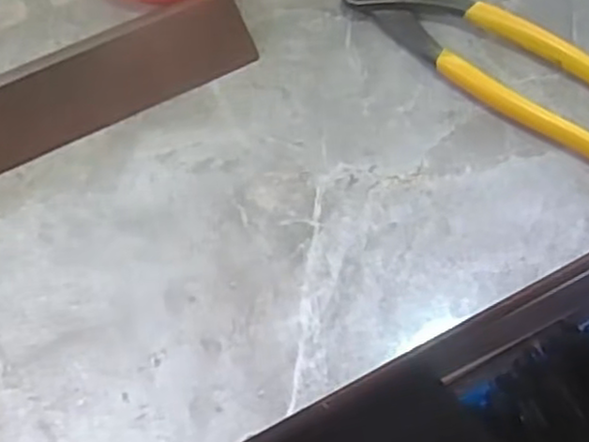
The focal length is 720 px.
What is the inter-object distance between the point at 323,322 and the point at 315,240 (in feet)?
0.124

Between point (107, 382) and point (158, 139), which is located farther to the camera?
point (158, 139)

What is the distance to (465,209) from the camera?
329 millimetres

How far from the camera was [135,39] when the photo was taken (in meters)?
0.352

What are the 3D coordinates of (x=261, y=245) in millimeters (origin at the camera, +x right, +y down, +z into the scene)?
(-14, 11, 333)

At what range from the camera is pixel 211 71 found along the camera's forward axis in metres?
0.363

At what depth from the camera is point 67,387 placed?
0.322 meters

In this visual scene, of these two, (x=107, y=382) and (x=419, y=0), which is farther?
(x=419, y=0)

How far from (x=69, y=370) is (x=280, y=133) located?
0.140 m

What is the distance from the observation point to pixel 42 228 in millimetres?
348

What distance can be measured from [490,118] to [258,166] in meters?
0.115

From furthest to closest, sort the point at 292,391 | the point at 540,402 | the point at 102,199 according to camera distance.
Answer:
the point at 540,402, the point at 102,199, the point at 292,391

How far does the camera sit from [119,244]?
342 millimetres

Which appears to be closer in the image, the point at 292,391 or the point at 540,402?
the point at 292,391

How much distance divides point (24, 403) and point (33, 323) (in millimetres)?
34

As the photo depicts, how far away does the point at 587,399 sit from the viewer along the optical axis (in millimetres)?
1012

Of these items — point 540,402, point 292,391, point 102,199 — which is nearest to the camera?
point 292,391

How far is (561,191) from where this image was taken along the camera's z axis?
32.7 centimetres

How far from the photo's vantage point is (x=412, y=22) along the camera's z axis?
0.359 meters

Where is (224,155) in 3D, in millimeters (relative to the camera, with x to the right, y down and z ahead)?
(-32, -32, 350)

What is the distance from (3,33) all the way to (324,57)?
0.165 m

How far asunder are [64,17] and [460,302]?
248 millimetres

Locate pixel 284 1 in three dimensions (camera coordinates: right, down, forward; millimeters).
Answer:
(-4, -115, 374)
